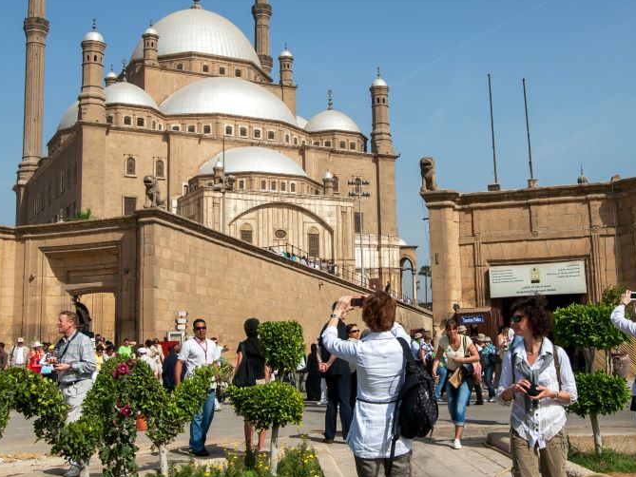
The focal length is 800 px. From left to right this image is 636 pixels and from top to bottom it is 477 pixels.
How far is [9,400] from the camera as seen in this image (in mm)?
5326

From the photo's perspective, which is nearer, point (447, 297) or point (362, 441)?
point (362, 441)

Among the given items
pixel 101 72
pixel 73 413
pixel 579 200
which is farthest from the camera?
pixel 101 72

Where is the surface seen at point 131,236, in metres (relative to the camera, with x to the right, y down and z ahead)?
(-4.72, -0.07, 20.85)

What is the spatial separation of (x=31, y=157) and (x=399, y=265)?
29661mm

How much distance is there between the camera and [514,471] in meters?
4.71

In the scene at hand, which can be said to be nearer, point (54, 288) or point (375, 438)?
point (375, 438)

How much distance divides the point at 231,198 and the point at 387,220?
62.5 ft

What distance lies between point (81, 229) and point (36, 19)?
39.5 meters

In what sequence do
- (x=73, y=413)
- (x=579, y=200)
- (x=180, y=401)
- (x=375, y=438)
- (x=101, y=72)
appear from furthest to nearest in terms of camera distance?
(x=101, y=72), (x=579, y=200), (x=73, y=413), (x=180, y=401), (x=375, y=438)

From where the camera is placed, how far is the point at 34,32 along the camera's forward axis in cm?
5632

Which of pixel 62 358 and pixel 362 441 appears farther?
pixel 62 358

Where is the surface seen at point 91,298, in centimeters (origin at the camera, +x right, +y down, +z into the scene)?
(-825, 221, 3021)

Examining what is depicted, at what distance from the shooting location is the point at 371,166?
218 feet

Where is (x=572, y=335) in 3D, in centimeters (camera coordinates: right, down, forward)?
(254, 97, 774)

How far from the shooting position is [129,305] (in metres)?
20.3

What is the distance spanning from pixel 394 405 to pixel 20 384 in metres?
2.58

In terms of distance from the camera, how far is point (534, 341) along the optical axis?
15.9 ft

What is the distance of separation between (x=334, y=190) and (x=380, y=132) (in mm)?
12552

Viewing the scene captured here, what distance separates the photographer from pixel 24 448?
10.9 m

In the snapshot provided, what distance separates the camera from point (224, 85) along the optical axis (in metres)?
62.0

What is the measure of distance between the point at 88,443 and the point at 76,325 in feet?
9.90

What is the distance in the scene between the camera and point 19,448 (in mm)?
10931
